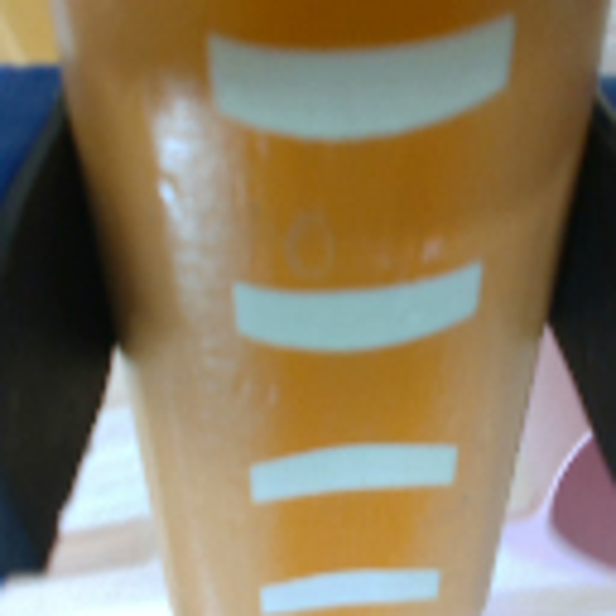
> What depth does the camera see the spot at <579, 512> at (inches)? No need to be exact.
9 inches
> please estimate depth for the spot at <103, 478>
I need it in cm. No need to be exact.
36 centimetres
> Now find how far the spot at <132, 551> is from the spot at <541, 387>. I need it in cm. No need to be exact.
29 centimetres
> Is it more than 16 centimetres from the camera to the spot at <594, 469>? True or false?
true
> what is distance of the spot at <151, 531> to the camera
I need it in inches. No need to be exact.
15 inches
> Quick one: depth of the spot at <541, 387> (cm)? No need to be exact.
21 centimetres
